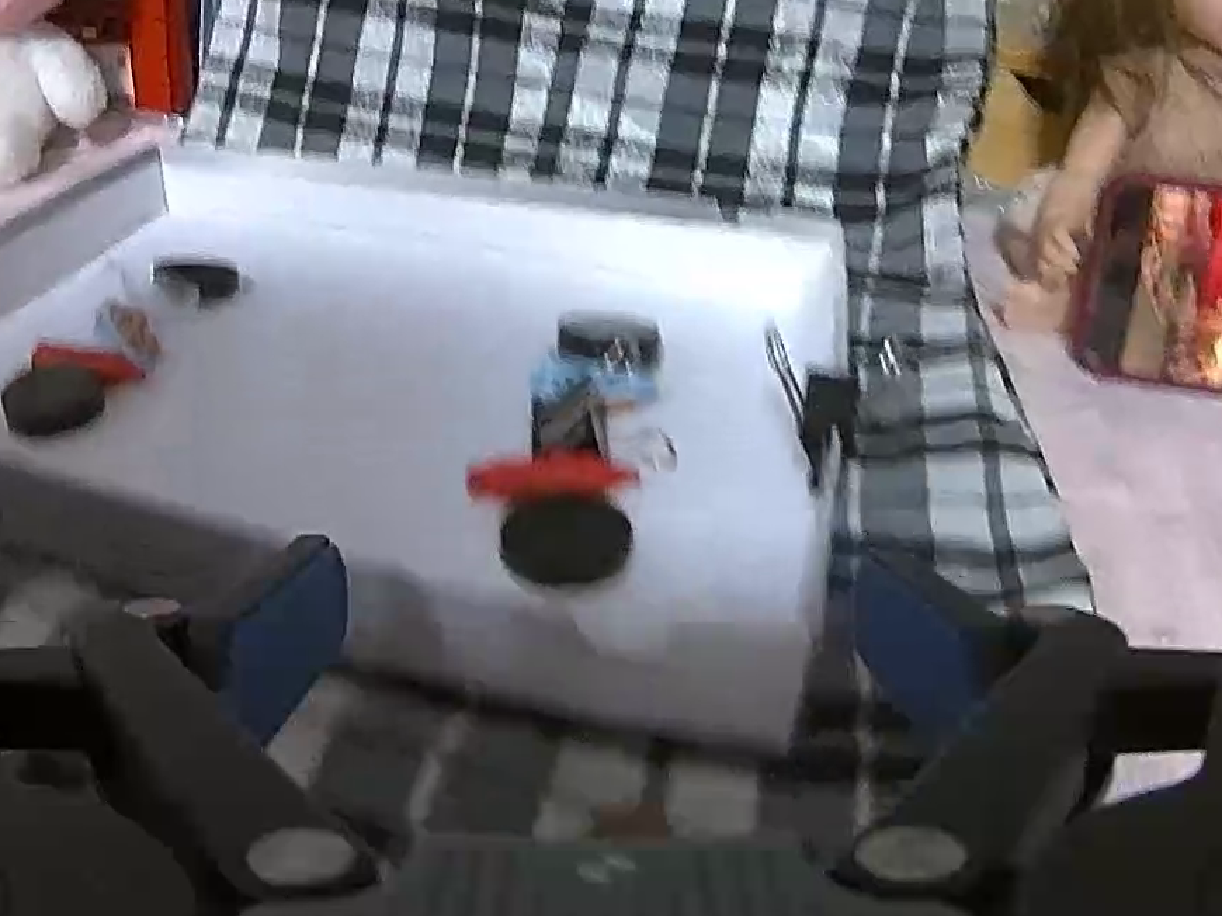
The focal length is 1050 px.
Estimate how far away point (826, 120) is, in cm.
47.5
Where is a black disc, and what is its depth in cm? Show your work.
Position in the image: (563, 540)
Edge pixels: (500, 542), (631, 542)
Apparent size = 631 - 500 = 131 px
Real size ≈ 3.3 cm
Depth = focal length * real size / apparent size = 1050 * 3.3 / 131 = 26.5 cm
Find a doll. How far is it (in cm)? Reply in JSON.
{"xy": [1219, 20], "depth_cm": 36.8}
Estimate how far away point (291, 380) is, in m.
0.327
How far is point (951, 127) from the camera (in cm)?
46.5
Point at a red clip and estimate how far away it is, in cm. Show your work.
Position in the image: (540, 476)
Edge pixels: (467, 480), (631, 470)
Apparent size = sqrt((631 - 467)^2 + (480 - 470)^2) = 164 px
Real size ≈ 4.4 cm
Depth = focal length * real size / apparent size = 1050 * 4.4 / 164 = 28.2 cm
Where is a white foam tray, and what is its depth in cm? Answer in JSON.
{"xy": [337, 401], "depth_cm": 31.7}
